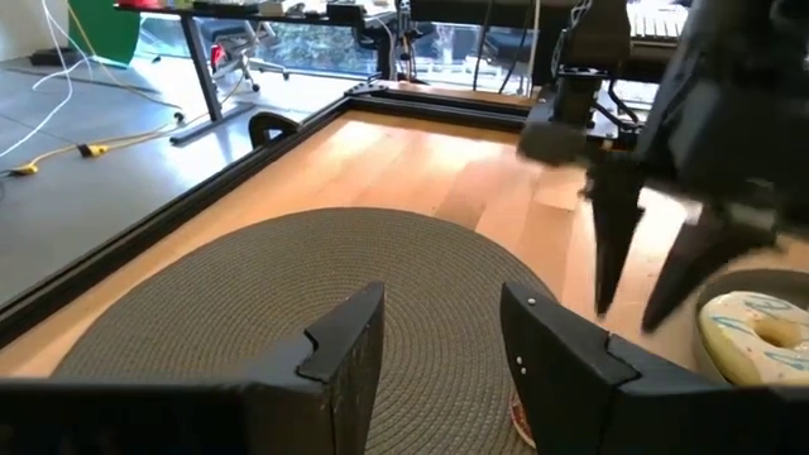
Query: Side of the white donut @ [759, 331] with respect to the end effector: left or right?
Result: right
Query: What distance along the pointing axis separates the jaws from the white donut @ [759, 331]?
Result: about 0.143 m
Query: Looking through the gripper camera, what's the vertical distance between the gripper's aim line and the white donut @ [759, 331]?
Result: 0.104 m down
